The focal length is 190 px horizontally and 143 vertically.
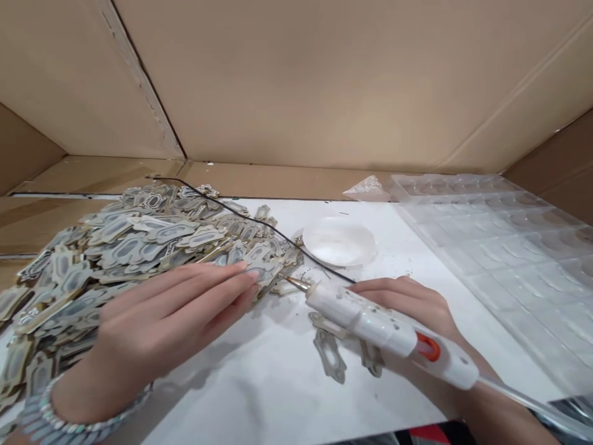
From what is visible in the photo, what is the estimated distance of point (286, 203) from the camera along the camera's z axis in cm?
41.5

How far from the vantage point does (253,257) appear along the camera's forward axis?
255mm

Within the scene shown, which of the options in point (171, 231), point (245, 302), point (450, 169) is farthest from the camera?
point (450, 169)

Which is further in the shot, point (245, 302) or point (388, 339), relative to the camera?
point (245, 302)

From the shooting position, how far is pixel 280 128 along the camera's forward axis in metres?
0.45

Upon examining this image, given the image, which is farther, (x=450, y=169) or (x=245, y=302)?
(x=450, y=169)

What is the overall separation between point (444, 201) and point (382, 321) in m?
0.45

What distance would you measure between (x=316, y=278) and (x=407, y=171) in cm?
50.6

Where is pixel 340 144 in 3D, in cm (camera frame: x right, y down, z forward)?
(11.0, -25.6, 47.0)

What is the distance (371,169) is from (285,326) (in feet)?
1.76

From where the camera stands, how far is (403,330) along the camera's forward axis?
12.1cm

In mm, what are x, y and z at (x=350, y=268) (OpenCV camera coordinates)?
(87, 98, 309)

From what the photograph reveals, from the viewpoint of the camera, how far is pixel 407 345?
0.12 m

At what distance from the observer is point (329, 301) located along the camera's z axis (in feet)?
0.43

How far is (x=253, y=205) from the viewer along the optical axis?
15.67 inches

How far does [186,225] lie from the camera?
0.25 metres

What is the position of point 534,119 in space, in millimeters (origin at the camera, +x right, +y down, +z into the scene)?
(558, -323, 427)

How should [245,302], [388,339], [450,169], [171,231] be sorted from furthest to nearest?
1. [450,169]
2. [171,231]
3. [245,302]
4. [388,339]

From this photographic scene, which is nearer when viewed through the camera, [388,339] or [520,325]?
[388,339]

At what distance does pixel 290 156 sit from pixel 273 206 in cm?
20.3

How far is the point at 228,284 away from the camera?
0.14 m

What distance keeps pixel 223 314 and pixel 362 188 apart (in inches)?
16.53

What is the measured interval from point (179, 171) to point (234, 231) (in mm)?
267
